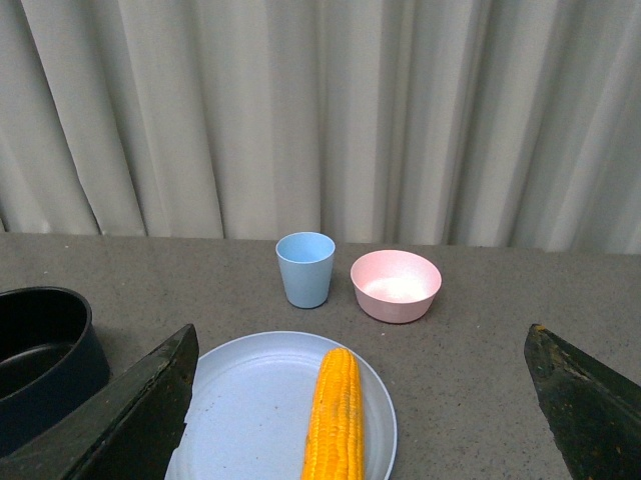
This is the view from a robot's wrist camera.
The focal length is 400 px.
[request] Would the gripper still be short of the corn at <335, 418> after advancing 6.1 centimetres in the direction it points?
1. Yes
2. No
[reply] 1. Yes
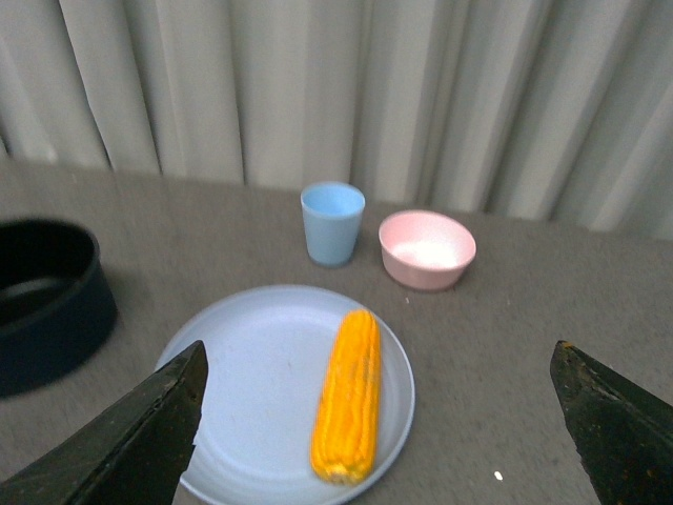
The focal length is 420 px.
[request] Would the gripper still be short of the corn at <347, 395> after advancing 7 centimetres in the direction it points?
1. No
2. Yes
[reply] 2. Yes
